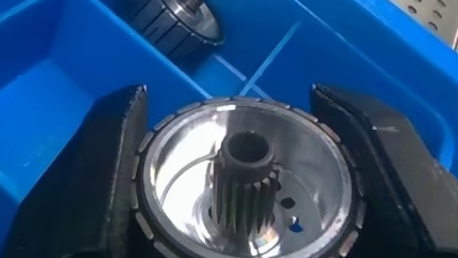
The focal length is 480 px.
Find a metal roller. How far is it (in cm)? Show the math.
Pixel: (247, 204)
Opposite edges: (137, 224), (361, 224)
Apparent size = 361 − 137 = 224 px
True size ≈ 3.3 cm
Distance from the camera = focal length × true size ÷ apparent size = 480 × 3.3 ÷ 224 = 7.1 cm
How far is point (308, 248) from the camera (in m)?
0.068
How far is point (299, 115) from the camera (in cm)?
8.6
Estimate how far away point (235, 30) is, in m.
0.179
